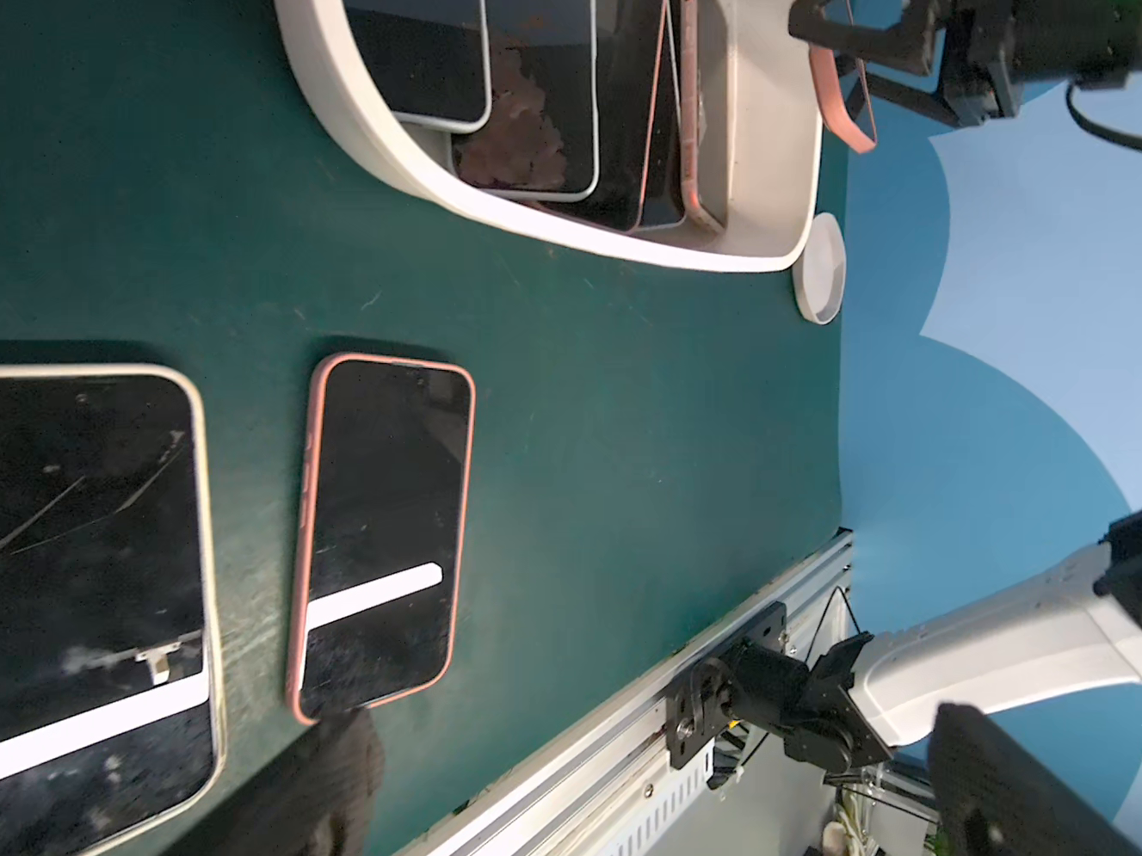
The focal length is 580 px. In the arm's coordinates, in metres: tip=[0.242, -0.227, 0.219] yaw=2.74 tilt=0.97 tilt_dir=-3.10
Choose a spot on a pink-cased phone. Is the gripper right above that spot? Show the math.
Pink-cased phone: at (838, 94)
Spot straight below the gripper: (228, 487)
Gap right in the picture: about 0.219 m
Gap up in the picture: about 0.159 m
Picture right, in the arm's axes = (cos(yaw), sin(yaw)) = (cos(2.74), sin(2.74)) = (-0.920, 0.391)
Picture up, in the arm's axes = (-sin(yaw), cos(yaw)) = (-0.391, -0.920)
Move = gap right * picture right + gap up * picture up = 0.219 * (-0.920, 0.391) + 0.159 * (-0.391, -0.920) = (-0.264, -0.061) m
Goal = tip + move = (0.242, -0.227) + (-0.264, -0.061) = (-0.022, -0.288) m
Distance to move = sqrt((-0.264)^2 + (-0.061)^2) = 0.271 m
Lined up (within 0.02 m)? 0.271 >= 0.02, so no
